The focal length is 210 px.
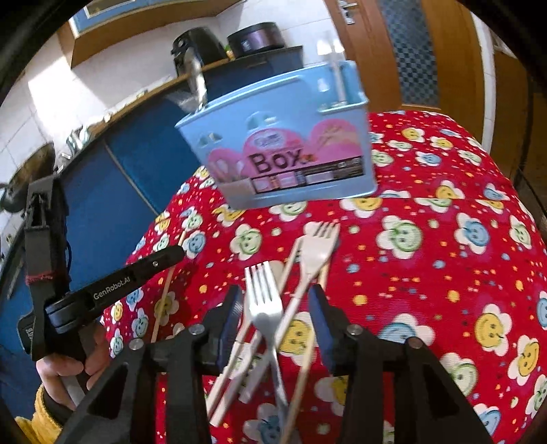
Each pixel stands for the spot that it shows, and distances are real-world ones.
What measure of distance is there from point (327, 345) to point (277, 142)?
0.164m

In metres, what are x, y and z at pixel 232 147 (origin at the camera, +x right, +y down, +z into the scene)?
(-0.041, -0.090, 0.192)

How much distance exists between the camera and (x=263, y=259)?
0.635 feet

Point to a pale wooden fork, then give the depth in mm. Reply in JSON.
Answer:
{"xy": [316, 249], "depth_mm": 170}

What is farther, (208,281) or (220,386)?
(208,281)

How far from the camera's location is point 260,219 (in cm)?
21.9

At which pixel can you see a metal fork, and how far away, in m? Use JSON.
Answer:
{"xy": [263, 294], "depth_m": 0.159}

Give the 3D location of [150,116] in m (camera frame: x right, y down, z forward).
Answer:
(-0.372, -0.366, 0.474)

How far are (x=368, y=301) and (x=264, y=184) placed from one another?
15.8 cm

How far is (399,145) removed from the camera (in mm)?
249

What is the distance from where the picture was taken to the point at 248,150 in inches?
7.32

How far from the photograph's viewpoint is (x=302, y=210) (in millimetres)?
206

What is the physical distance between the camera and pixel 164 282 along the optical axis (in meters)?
0.222

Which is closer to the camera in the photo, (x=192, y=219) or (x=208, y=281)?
(x=208, y=281)

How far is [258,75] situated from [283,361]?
3.470 ft

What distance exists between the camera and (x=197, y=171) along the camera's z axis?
441mm

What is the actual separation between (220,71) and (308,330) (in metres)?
0.885

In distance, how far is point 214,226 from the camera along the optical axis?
24.7 cm

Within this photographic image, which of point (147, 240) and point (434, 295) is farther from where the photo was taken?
point (147, 240)
